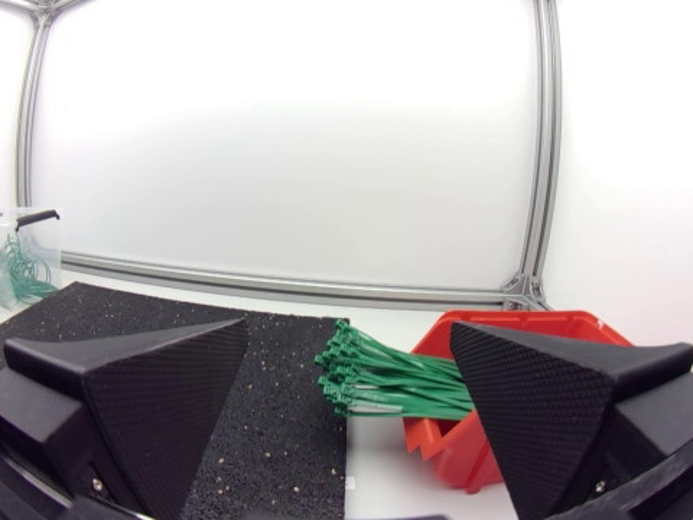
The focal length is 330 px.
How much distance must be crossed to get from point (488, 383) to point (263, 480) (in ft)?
0.760

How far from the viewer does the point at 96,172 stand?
0.605m

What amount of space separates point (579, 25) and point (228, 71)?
69.9 cm

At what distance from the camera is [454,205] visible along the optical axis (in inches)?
24.14

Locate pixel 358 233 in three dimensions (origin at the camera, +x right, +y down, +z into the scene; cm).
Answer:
(2.4, -5.2, 63.4)

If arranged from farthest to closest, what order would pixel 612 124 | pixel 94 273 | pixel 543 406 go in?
pixel 94 273
pixel 612 124
pixel 543 406

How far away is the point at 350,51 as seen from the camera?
1.749 feet

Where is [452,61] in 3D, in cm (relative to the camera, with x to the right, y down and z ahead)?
(20.6, -38.5, 53.1)

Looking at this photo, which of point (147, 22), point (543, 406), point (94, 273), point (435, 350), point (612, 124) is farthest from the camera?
point (94, 273)

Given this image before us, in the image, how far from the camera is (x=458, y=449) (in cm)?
20.8

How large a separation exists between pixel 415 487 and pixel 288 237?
0.503 metres

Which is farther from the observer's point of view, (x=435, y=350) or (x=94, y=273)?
(x=94, y=273)

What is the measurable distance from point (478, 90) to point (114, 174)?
0.815 m

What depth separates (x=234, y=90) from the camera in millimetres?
557

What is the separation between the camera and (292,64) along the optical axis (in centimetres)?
54.2

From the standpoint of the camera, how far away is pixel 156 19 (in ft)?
1.641

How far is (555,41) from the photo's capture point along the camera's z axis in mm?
457

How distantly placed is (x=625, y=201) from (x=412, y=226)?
0.399m

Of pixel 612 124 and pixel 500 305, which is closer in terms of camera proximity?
pixel 612 124

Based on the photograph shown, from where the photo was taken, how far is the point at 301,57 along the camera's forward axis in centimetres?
53.8

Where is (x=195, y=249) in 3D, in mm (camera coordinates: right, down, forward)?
(-323, -20, 652)

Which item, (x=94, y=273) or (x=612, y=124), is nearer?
(x=612, y=124)

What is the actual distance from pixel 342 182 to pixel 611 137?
0.492 meters
